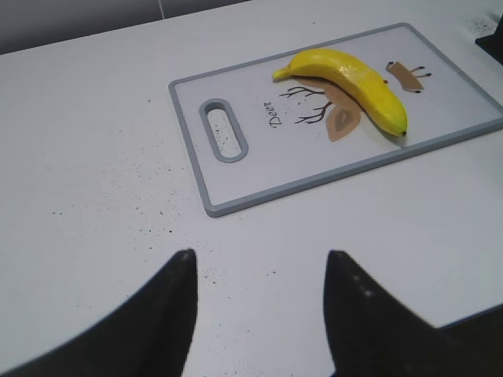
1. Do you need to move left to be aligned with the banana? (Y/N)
N.
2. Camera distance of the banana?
Approx. 18.7 in.
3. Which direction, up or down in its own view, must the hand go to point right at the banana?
Up.
